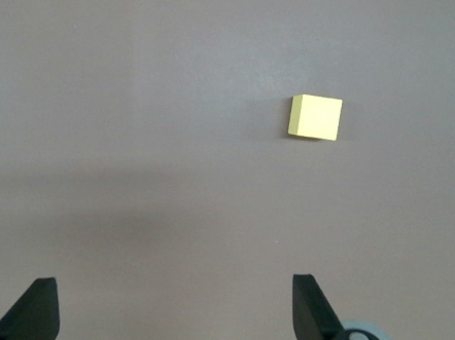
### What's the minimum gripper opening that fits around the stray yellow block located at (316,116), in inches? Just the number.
3.0

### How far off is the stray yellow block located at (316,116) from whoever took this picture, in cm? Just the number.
59.0

